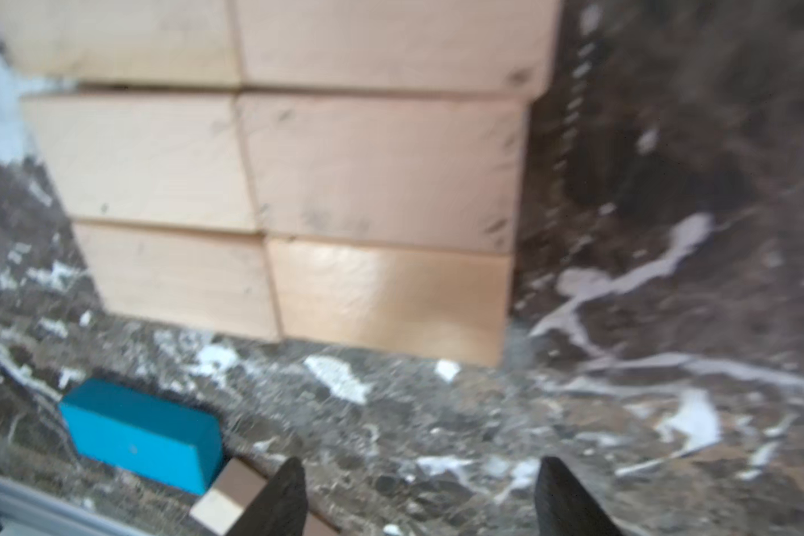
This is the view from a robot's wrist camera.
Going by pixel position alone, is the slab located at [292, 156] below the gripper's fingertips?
No.
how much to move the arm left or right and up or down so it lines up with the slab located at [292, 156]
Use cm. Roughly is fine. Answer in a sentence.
For the TCP to aim directly at the slab located at [292, 156], the required in-plane correction is 3 centimeters to the left and 7 centimeters up.
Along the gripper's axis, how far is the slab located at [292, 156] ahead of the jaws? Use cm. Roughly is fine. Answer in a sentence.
Along the gripper's pointing direction, the slab located at [292, 156] lies ahead of the fingertips by 2 centimeters.
